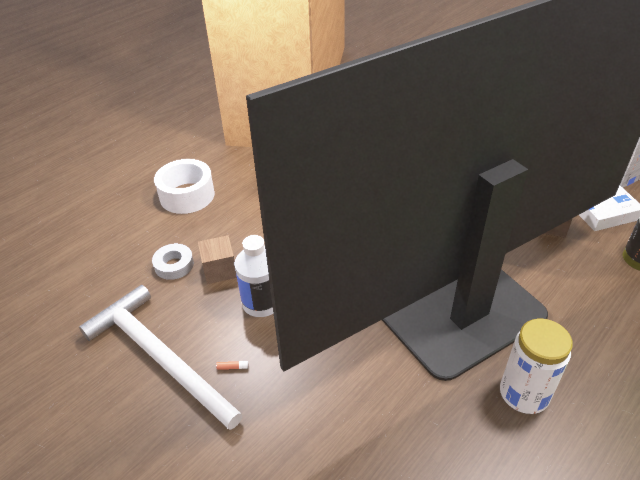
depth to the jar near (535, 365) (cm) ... 71
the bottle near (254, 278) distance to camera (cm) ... 85
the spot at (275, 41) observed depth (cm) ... 106
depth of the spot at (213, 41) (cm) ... 108
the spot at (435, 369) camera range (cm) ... 82
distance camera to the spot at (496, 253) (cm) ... 78
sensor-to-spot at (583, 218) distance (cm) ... 104
